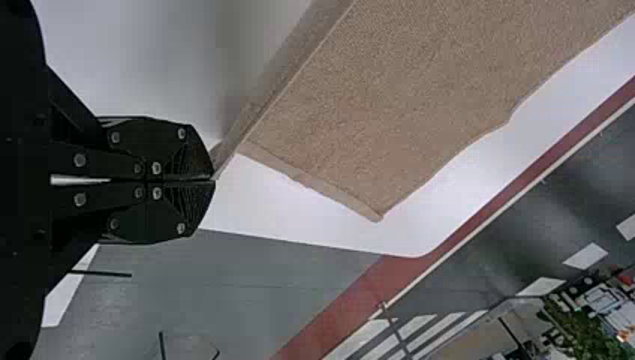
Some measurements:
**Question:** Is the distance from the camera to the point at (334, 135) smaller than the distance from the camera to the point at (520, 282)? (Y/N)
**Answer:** Y.

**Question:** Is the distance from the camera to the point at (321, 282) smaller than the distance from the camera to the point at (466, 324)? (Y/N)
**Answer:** Y.

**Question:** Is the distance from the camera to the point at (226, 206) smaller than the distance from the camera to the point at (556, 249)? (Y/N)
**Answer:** Y.

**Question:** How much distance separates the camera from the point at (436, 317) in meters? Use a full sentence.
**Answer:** Measured from the camera, the point at (436, 317) is 4.57 m away.

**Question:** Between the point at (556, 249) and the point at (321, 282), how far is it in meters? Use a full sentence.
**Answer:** The distance of the point at (321, 282) from the point at (556, 249) is about 4.09 m.

